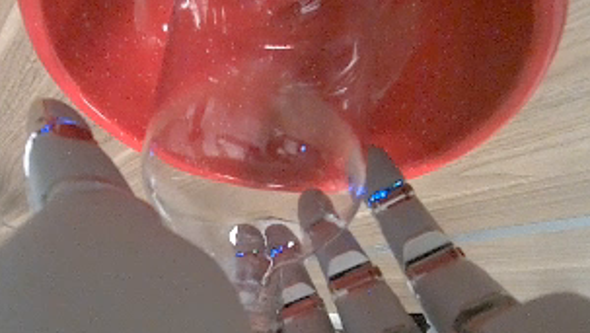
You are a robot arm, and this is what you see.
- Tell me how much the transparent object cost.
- Can't tell from the photo.
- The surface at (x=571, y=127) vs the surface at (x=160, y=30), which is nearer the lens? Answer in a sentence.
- The surface at (x=160, y=30) is closer to the camera.
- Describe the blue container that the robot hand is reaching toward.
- The container isn't blue; it is a round, shiny red one.
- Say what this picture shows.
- A grey robotic hand with several fingers is around a clear, rounded object at the edge of a red bowl-like container on a light wood-grain surface.
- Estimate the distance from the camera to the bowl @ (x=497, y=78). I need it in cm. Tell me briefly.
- Approximately 15.6 centimeters.
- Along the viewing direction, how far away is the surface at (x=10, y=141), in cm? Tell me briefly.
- 32.4 centimeters from the camera.
